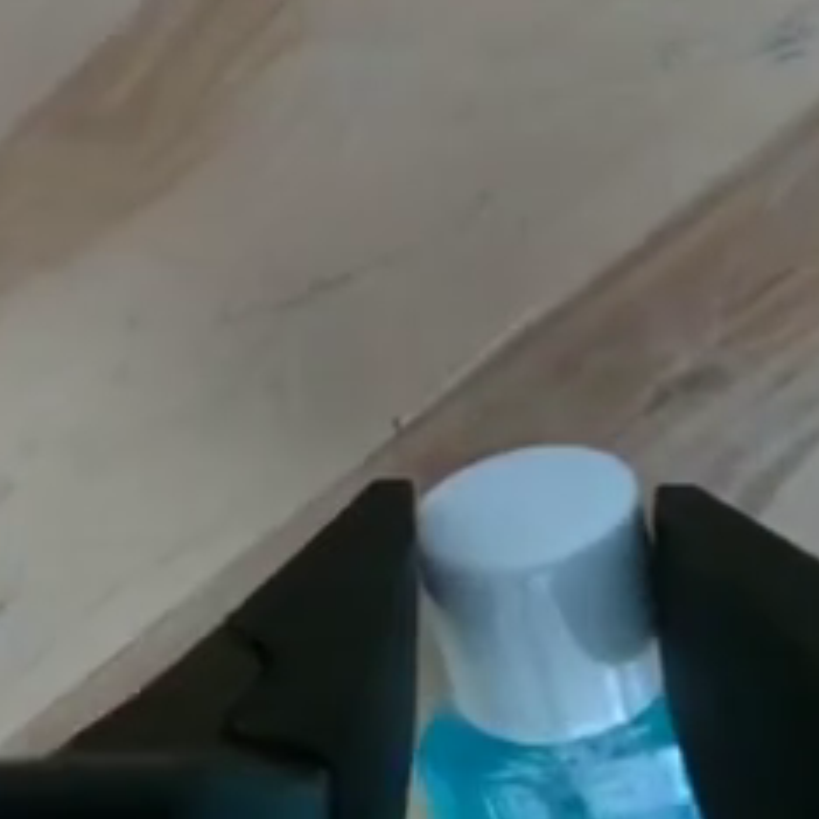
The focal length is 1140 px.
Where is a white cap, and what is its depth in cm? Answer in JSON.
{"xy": [533, 523], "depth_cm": 9.8}
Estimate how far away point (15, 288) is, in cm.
11.2
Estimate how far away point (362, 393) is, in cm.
11.6
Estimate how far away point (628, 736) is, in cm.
10.2
